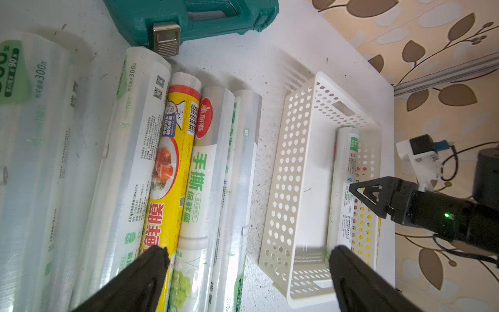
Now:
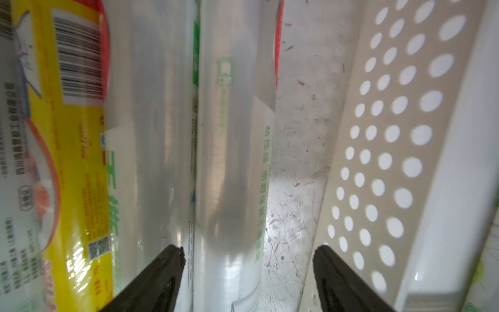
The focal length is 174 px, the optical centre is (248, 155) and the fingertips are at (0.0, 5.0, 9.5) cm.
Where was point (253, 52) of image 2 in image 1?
[254, 127]
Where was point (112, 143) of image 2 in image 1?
[206, 151]
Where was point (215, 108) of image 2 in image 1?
[241, 143]
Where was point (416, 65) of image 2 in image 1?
[299, 130]
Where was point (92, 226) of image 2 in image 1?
[183, 189]
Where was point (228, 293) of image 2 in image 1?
[240, 223]
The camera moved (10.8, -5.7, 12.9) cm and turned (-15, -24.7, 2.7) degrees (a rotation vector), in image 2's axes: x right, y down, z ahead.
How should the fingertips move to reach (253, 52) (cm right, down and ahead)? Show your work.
In image 1: (254, 127)
Lens distortion: small
Corrected for the turn = (254, 127) rotated by (15, 24.7, -2.7) degrees = (337, 67)
Disparity in x = 337 - 253 = 84 px
Pixels from centre = 337 - 248 = 89 px
Depth = (focal length × move right - pixels from centre × move ahead) / disparity = (174 × 10.8 - 89 × 12.9) / 84 = (1879.2 - 1148.1) / 84 = 731.1 / 84 = 8.7 cm
Right of the camera ≈ 0.2 cm
Down from the camera ≈ -4.8 cm
From the fingertips = (right, down, depth) - fingertips = (0.2, -4.8, 8.7) - (0.0, 5.0, 9.5) = (0.2, -9.8, -0.8) cm
Between the fingers? no
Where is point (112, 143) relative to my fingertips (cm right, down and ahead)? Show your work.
In image 1: (206, 151)
Lens distortion: small
Corrected for the turn = (206, 151) rotated by (15, 24.7, -2.7) degrees = (281, 104)
Disparity in x = 281 - 112 = 169 px
Pixels from centre = 281 - 248 = 33 px
Depth = (focal length × move right - pixels from centre × move ahead) / disparity = (174 × 10.8 - 33 × 12.9) / 169 = (1879.2 - 425.7) / 169 = 1453.5 / 169 = 8.6 cm
Right of the camera = (x - centre x) × depth / focal length = (112 - 248) × 8.6 / 174 = -6.7 cm
Down from the camera = (y - centre y) × depth / focal length = (143 - 155) × 8.6 / 174 = -0.6 cm
From the fingertips = (right, down, depth) - fingertips = (-6.7, -0.6, 8.6) - (0.0, 5.0, 9.5) = (-6.7, -5.6, -0.9) cm
Between the fingers? no
